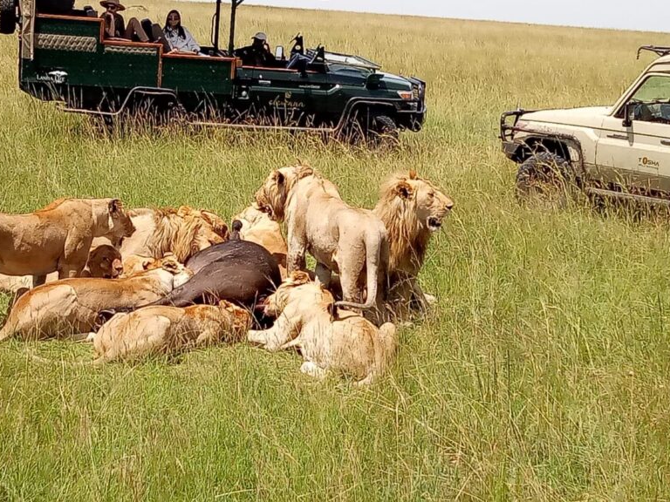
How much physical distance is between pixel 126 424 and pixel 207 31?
78.4 feet

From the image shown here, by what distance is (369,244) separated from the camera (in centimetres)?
587

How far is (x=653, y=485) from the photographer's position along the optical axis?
3898 millimetres

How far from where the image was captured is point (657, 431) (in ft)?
14.4

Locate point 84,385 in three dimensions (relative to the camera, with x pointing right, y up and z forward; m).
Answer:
(-1.23, -0.66, 4.83)

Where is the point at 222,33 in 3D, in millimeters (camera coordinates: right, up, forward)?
(-3255, 6270, 28577)

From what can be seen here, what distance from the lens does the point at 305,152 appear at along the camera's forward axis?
11.1 metres

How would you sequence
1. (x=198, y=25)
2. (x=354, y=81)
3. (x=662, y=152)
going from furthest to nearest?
(x=198, y=25) → (x=354, y=81) → (x=662, y=152)

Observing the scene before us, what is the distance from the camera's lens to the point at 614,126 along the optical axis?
9581 millimetres

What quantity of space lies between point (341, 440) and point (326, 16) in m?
49.3

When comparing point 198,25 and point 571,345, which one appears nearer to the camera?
point 571,345

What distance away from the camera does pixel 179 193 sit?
29.2ft

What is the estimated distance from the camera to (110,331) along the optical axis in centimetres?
535

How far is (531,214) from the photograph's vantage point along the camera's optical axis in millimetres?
8547

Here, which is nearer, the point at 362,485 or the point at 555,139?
the point at 362,485

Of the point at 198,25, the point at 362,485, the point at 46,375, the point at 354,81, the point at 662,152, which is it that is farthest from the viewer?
the point at 198,25

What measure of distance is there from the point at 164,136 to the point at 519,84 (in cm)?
1190

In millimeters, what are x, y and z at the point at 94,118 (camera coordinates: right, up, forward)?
(-2904, 1608, 11939)

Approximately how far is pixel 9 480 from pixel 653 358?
10.7ft

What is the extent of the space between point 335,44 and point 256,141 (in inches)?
584

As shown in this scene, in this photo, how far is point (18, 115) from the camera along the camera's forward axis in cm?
1210

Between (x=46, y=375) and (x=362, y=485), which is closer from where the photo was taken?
(x=362, y=485)

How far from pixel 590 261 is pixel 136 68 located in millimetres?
6556
